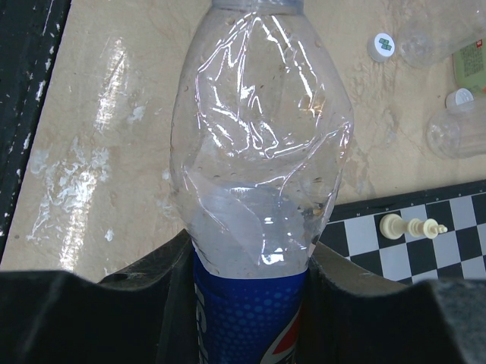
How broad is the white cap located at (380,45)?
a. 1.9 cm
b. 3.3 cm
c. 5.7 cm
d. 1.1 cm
b
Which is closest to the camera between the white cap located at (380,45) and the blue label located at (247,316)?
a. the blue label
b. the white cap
a
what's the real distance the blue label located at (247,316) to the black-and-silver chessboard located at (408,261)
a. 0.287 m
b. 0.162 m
a
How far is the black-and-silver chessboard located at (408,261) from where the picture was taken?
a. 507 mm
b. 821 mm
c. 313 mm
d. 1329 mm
c
